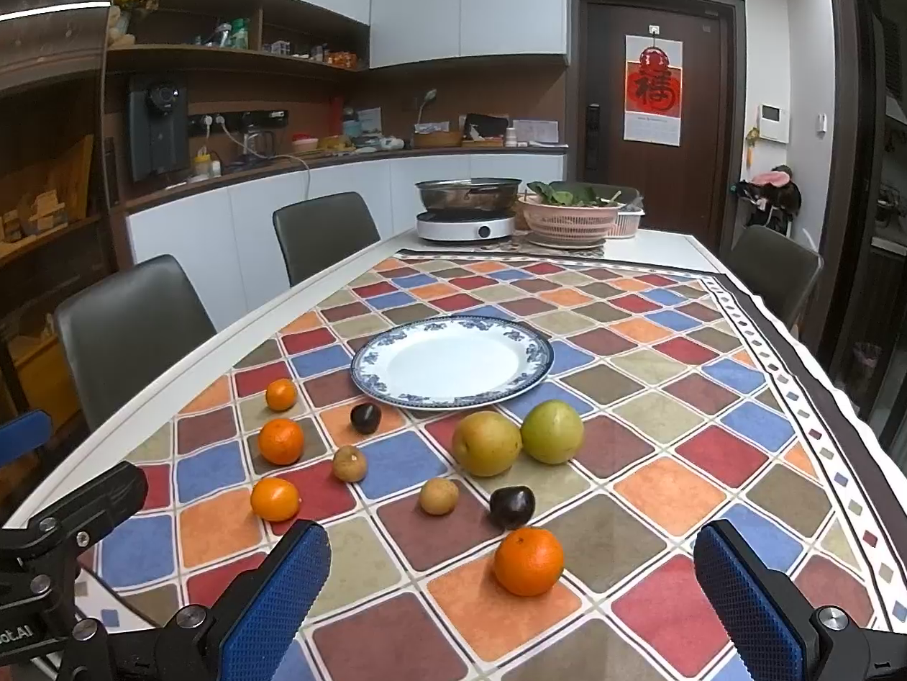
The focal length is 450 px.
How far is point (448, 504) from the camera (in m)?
0.289
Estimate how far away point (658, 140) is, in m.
2.158
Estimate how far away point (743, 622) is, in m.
0.078
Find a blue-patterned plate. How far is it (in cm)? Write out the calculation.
Pixel: (459, 361)
Endpoints: (351, 374), (552, 351)
Size in pixels = sqrt((552 - 351)**2 + (374 - 351)**2) = 202 px
Actual size ~ 21.8 cm
Distance from the camera = focal length * actual size / size in pixels = 450 * 21.8 / 202 = 48.6 cm
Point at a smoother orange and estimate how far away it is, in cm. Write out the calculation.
Pixel: (527, 559)
Endpoints: (493, 561), (563, 561)
Size in pixels = 563 - 493 = 70 px
Actual size ~ 3.9 cm
Distance from the camera = focal length * actual size / size in pixels = 450 * 3.9 / 70 = 25.1 cm
